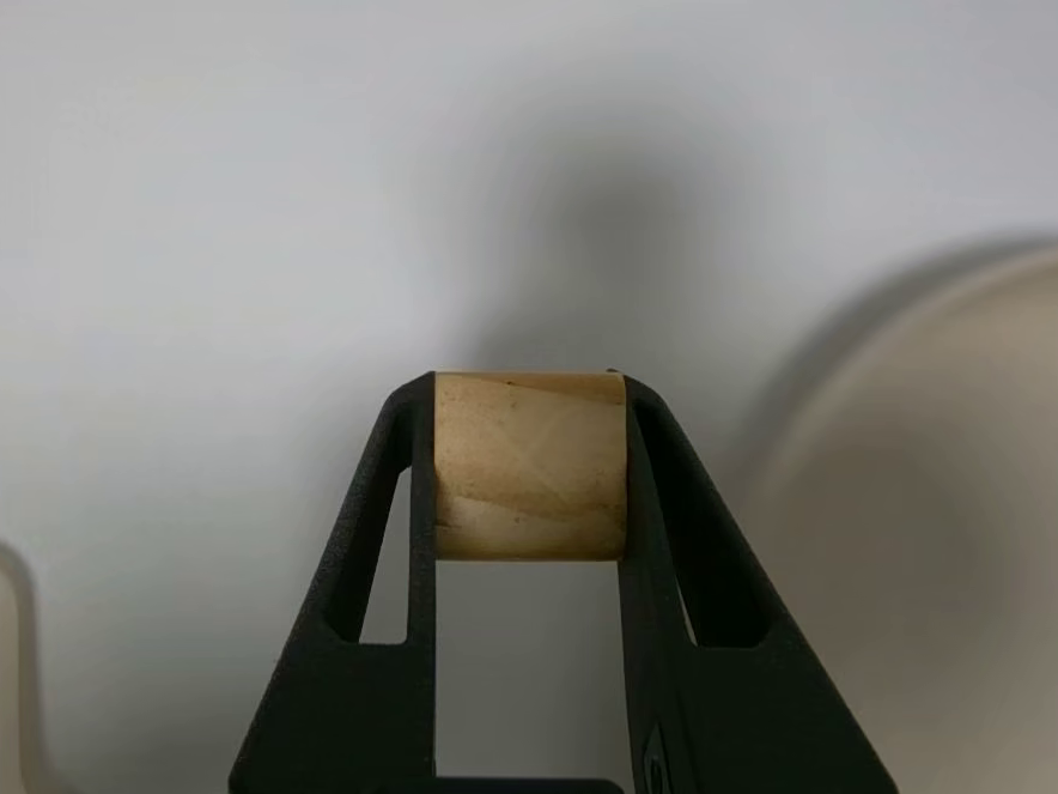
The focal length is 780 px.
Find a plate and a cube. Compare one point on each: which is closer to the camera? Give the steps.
Plate: at (1016, 527), depth ≈ 21.1 cm
Cube: at (529, 465), depth ≈ 11.8 cm
Depths: 11.8 < 21.1
Closer to the camera: cube
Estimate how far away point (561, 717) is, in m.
0.191
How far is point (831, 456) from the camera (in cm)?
19.3
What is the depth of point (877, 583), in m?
0.198
